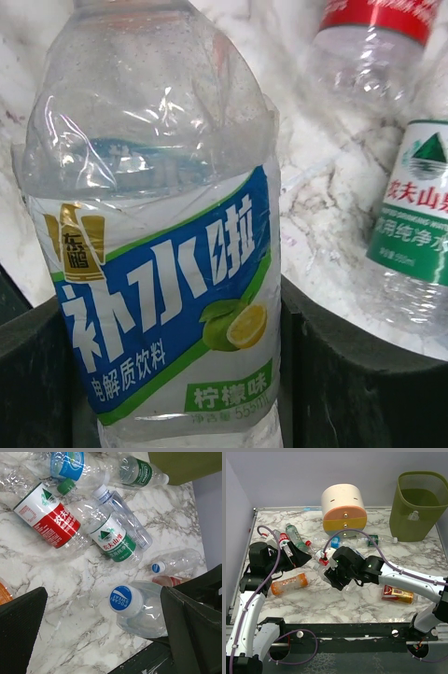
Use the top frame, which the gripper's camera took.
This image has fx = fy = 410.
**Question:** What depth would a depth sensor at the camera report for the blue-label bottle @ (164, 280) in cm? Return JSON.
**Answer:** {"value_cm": 8.9}

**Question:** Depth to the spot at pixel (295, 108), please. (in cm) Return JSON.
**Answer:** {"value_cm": 28.4}

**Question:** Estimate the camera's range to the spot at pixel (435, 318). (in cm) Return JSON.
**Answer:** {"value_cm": 25.7}

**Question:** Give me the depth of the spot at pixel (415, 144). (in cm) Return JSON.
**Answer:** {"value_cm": 24.9}

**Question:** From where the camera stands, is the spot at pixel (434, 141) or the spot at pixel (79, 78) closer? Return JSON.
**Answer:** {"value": "spot at pixel (79, 78)"}

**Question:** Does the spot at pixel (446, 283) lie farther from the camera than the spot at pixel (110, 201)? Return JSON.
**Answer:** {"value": true}

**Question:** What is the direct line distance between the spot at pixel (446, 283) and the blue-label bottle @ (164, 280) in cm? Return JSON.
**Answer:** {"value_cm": 21.1}

